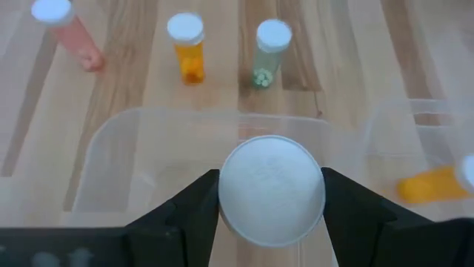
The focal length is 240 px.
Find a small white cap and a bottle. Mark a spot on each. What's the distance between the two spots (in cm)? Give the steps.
Small white cap: pixel (274, 30), depth ≈ 18.1 cm
Bottle: pixel (53, 12), depth ≈ 17.0 cm
Gap in the image plane ≈ 16.0 cm
Depth gap = 18.1 − 17.0 = 1.1 cm
Distance = √(gap in the image plane² + depth gap²) = √(16.0² + 1.1²) = 16.0 cm
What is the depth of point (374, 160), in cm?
21.5
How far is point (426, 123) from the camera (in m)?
0.234
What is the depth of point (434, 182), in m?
0.171
